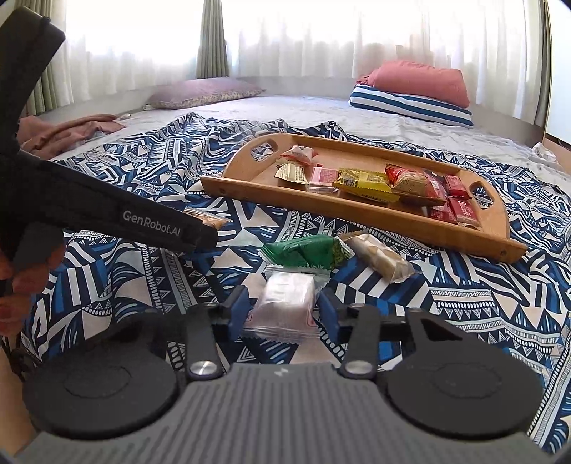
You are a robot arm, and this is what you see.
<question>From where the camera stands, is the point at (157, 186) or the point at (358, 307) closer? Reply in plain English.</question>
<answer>Comparing the point at (157, 186) and the point at (358, 307), the smaller distance from the camera belongs to the point at (358, 307).</answer>
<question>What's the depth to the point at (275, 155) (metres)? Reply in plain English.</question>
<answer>Measured from the camera, the point at (275, 155) is 0.415 meters away.</answer>
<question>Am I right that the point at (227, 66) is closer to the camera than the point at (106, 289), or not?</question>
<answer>nope</answer>
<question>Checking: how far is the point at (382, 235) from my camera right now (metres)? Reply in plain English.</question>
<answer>The picture puts the point at (382, 235) at a depth of 0.247 meters.</answer>
